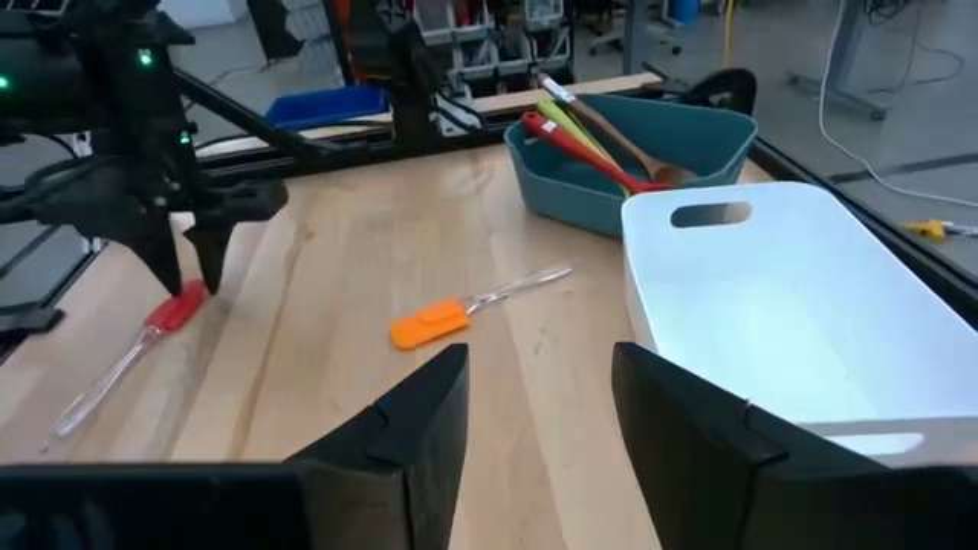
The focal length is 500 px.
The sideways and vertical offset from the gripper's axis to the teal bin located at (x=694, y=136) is seven inches to the right and one inch up.
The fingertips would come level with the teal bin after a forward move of sixteen inches.
